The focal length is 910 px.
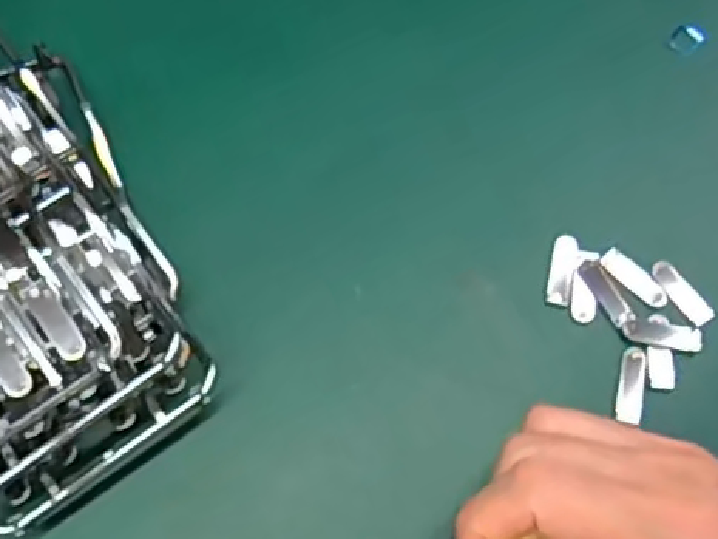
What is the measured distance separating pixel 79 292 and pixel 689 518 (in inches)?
7.66

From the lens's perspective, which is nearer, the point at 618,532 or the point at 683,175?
the point at 618,532

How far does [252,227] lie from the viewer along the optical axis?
1.126 feet

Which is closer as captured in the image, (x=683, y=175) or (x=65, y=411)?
(x=65, y=411)

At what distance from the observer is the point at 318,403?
1.055ft

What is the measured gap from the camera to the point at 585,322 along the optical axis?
33.6 cm

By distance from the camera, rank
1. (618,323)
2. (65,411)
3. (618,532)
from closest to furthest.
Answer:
(618,532) < (65,411) < (618,323)

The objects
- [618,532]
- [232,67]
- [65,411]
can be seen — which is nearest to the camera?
[618,532]

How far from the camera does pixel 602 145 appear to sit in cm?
36.4

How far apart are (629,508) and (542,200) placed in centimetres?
15.0

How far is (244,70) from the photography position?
1.210ft

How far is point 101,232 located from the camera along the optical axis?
12.23 inches

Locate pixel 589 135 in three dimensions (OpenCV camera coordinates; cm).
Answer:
(9.2, -5.4, 36.7)

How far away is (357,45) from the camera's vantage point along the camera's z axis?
377 mm

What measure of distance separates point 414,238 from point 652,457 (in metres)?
0.127

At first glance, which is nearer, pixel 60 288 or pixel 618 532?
pixel 618 532

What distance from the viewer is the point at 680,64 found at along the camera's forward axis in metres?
0.381

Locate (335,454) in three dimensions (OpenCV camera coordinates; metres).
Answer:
(-0.008, 0.064, 0.315)

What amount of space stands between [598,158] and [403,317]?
10.4 centimetres

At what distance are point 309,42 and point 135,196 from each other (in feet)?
0.321

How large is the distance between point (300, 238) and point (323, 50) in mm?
86

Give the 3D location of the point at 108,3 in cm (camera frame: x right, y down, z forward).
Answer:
(-10.6, -11.2, 38.0)

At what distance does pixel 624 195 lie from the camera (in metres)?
0.356
